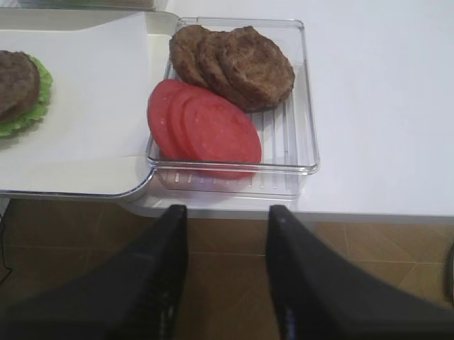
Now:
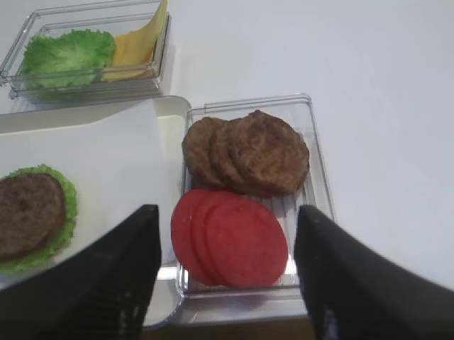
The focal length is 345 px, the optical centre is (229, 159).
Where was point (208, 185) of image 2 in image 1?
[191, 81]
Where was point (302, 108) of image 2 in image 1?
[294, 34]
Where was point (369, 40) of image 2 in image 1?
out of view
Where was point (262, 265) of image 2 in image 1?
[235, 158]
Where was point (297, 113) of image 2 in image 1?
[289, 38]
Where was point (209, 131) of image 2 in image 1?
[199, 36]
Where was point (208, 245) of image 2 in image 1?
[184, 124]
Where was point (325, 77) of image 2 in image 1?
[318, 24]
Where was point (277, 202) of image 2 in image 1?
[256, 117]
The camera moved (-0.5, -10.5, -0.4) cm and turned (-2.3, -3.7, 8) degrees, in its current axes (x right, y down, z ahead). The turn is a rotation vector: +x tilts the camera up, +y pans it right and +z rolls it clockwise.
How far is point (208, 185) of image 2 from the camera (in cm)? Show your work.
Same point in image 1: (191, 81)
Lens distortion: small
Without the rotation = (191, 81) rotated by (2.3, 3.7, -8) degrees = (202, 71)
Parallax in y = 71 - 185 = -114 px
Pixels from centre = 71 - 159 = -88 px
Depth = (focal length × move down - pixels from centre × move ahead) / parallax = (345 × (-10.5) - (-88) × (-0.4)) / (-114) = (-3622.5 - 35.2) / (-114) = -3657.7 / (-114) = 32.1 cm
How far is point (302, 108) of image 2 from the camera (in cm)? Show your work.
Same point in image 1: (294, 34)
Lens distortion: small
Without the rotation = (294, 34) rotated by (2.3, 3.7, -8) degrees = (299, 7)
Parallax in y = 7 - 108 = -101 px
Pixels from centre = 7 - 159 = -152 px
Depth = (focal length × move down - pixels from centre × move ahead) / parallax = (345 × (-10.5) - (-152) × (-0.4)) / (-101) = (-3622.5 - 60.8) / (-101) = -3683.3 / (-101) = 36.5 cm
